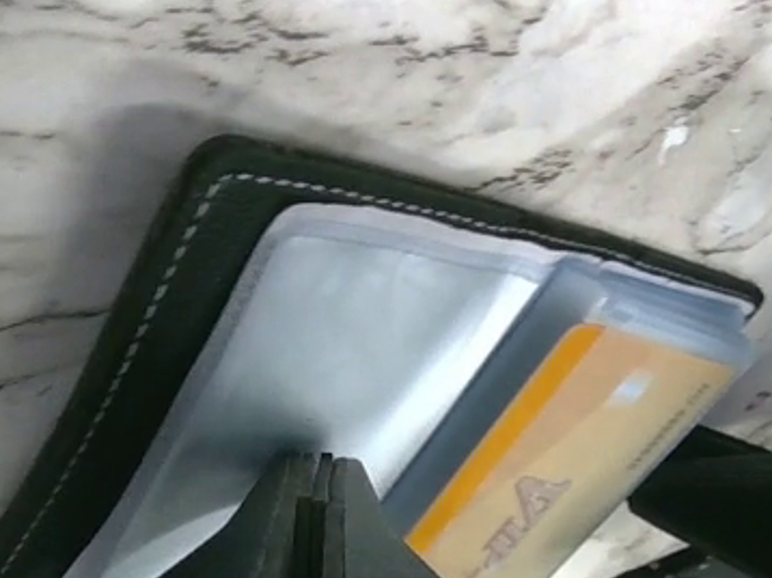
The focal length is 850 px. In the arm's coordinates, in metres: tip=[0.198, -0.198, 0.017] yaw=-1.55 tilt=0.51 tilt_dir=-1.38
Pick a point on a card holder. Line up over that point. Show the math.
Card holder: at (236, 184)
Where the gripper would land: (301, 449)
Gap right in the picture ≈ -0.009 m
Gap up in the picture ≈ 0.063 m
Picture right, in the arm's axes = (cos(yaw), sin(yaw)) = (cos(-1.55), sin(-1.55)) = (0.021, -1.000)
Picture up, in the arm's axes = (-sin(yaw), cos(yaw)) = (1.000, 0.021)
Move = gap right × picture right + gap up × picture up = -0.009 × (0.021, -1.000) + 0.063 × (1.000, 0.021) = (0.063, 0.010) m
Goal = tip + move = (0.198, -0.198) + (0.063, 0.010) = (0.261, -0.188) m
Distance to move = √(0.063² + 0.010²) = 0.064 m
Lined up already (within 0.02 m)? 0.064 ≥ 0.02, so no
